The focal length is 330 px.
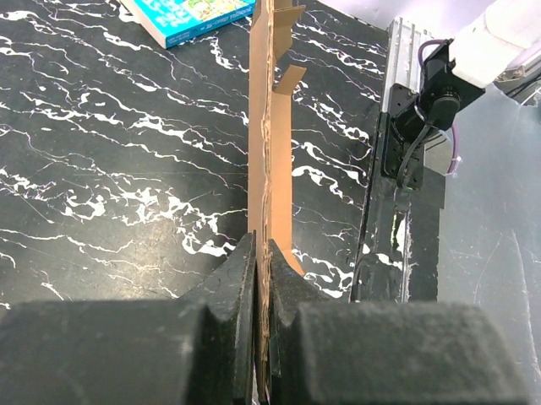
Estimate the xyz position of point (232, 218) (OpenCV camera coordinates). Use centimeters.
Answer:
(-3.9, 1.7, 40.6)

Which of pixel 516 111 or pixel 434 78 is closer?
pixel 434 78

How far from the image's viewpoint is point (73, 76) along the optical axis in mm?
420

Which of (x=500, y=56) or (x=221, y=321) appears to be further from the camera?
(x=500, y=56)

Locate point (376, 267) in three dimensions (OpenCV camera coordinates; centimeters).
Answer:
(15.0, 8.3, 44.1)

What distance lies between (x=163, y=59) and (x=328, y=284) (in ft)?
1.259

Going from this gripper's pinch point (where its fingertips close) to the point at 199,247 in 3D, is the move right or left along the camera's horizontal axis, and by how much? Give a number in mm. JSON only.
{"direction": "left", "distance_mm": 72}

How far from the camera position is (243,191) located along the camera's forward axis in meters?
0.424

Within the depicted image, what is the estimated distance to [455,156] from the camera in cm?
56.4

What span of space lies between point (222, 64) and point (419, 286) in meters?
0.425

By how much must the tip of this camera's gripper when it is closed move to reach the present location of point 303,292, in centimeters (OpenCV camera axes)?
(1.2, 0.4, -6.4)

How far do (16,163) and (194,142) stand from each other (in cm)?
19.9

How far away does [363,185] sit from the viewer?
19.10 inches

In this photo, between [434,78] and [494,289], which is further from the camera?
[494,289]

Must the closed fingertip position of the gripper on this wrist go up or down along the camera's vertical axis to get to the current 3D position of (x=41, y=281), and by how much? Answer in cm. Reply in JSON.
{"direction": "down", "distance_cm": 5.7}

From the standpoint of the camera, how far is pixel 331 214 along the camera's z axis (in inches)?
17.71

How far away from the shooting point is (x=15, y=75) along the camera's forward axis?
39.8 cm

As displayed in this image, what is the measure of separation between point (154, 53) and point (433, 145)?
1.535 ft

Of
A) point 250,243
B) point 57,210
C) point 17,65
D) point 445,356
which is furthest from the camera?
point 17,65

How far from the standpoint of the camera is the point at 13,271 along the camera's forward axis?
320mm

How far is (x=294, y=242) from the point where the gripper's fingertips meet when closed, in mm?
274

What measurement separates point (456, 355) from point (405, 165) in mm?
512

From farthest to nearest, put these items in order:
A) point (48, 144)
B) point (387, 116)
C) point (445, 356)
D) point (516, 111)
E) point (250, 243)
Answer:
point (516, 111) > point (387, 116) > point (48, 144) > point (250, 243) > point (445, 356)

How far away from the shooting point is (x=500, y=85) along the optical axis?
0.695 metres

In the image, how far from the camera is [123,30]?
46.9 centimetres

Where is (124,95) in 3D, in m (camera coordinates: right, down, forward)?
(-0.182, -0.142, 0.429)

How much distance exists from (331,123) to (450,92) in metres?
0.165
